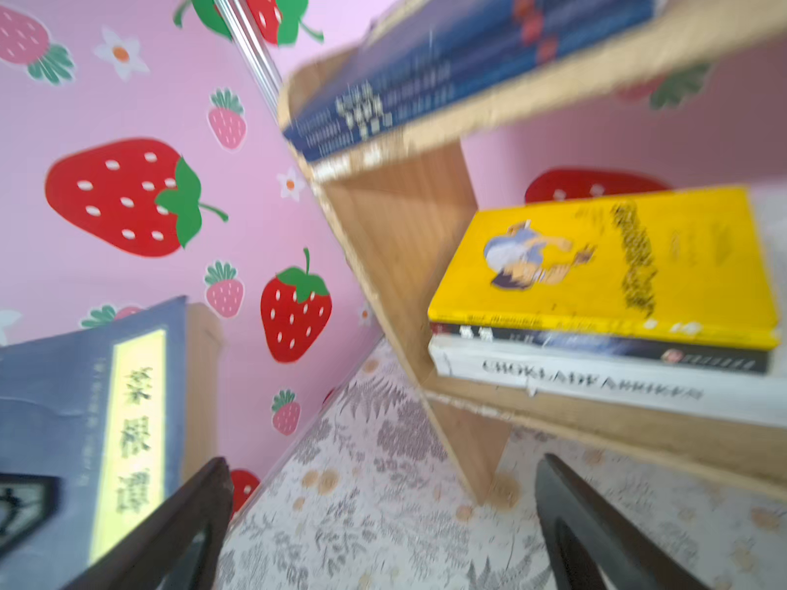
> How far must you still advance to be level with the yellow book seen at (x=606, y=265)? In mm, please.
162
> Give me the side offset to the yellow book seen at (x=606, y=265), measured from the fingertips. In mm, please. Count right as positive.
168
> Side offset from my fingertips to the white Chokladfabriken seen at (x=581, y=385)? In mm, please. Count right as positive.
145
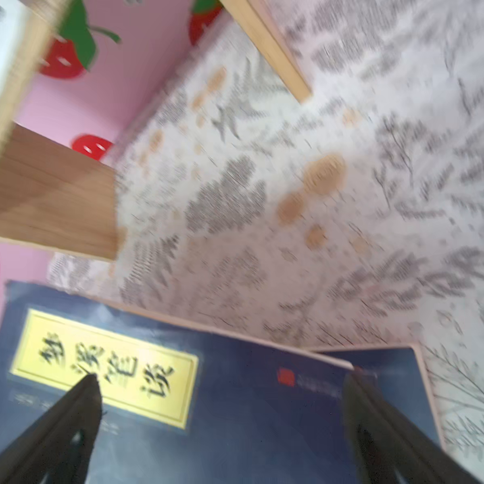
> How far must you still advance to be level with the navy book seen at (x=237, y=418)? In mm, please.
14
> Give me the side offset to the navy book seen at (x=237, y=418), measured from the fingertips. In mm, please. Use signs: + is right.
8
